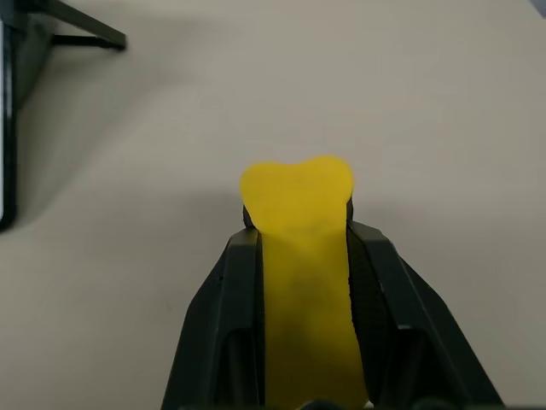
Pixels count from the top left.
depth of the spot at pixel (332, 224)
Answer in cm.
9.2
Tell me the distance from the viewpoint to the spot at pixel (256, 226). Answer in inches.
3.6
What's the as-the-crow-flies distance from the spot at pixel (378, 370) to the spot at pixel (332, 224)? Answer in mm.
38
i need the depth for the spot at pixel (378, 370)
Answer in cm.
6.7
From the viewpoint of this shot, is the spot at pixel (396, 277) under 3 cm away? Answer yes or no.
No
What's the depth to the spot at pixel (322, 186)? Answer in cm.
9.9
